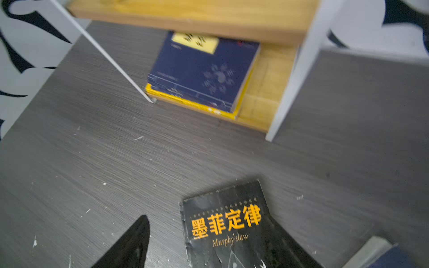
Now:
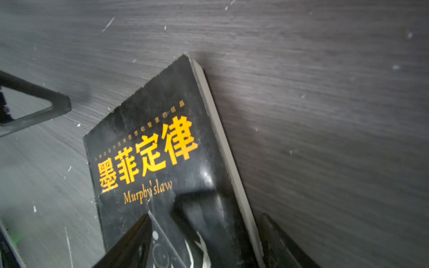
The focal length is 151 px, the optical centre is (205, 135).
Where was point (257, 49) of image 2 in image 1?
[201, 171]
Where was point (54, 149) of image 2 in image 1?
[76, 196]
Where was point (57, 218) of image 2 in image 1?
[62, 248]
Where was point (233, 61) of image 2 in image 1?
[193, 173]
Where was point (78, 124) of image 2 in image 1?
[104, 183]
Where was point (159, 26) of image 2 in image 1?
[166, 149]
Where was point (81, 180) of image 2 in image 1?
[97, 219]
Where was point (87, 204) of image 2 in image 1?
[97, 235]
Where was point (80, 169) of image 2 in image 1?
[98, 211]
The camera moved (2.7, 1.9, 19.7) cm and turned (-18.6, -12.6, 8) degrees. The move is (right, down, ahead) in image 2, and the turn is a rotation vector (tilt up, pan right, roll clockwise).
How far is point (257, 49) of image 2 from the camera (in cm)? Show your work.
Same point in image 1: (201, 171)
Lens distortion: small, but non-square pixels can throw off triangulation
Depth by eye: about 10.2 cm
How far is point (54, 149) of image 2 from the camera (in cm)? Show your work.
Same point in image 1: (76, 196)
Lens distortion: small
With the camera's turn undone = (76, 196) rotated by (18.6, 12.6, -8) degrees = (137, 151)
Disparity in x = 137 - 54 = 83 px
Pixels from centre = 137 - 205 = -68 px
Depth = (focal length * move right - pixels from centre * move ahead) / disparity = (151 * 2.7 - (-68) * 19.7) / 83 = (407.7 - (-1339.6)) / 83 = 1747.3 / 83 = 21.1 cm
